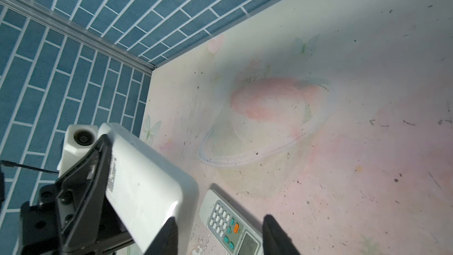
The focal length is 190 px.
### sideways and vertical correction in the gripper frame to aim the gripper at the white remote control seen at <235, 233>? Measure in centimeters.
Move 3.1 cm right and 19.2 cm down.

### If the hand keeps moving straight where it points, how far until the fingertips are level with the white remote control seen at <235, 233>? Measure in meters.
0.123 m ahead.

